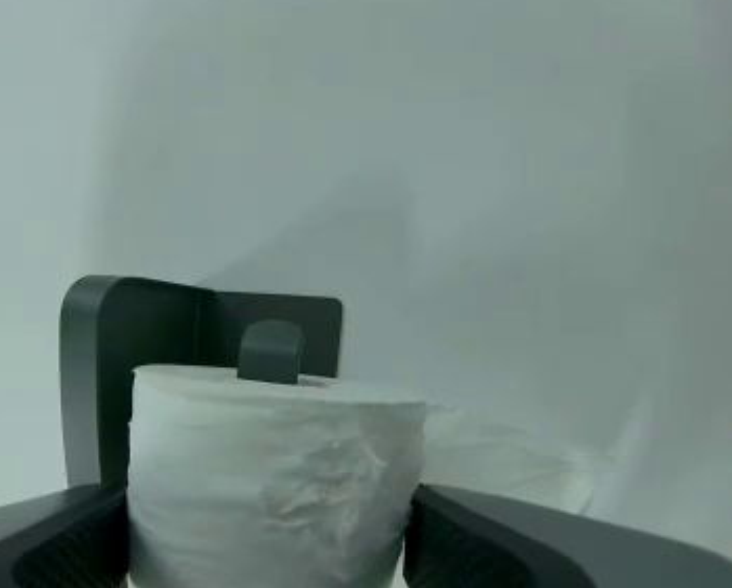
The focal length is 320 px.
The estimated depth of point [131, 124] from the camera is 168 mm.
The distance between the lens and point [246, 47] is 175 mm.
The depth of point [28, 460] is 150 mm.
